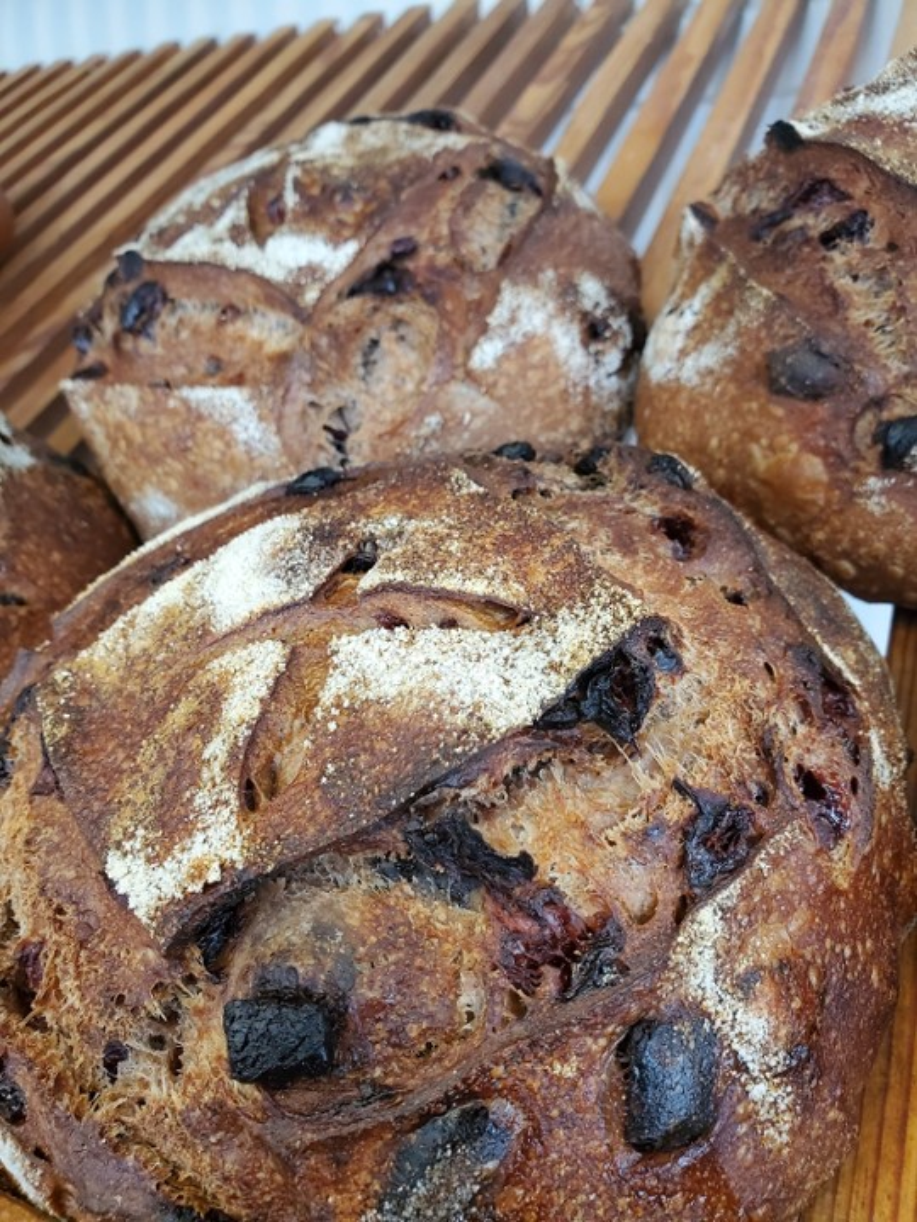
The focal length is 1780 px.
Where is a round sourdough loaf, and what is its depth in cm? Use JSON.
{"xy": [355, 314], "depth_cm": 56.9}
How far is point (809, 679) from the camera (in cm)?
44.5
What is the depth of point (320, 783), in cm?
41.7
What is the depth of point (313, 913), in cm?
41.5
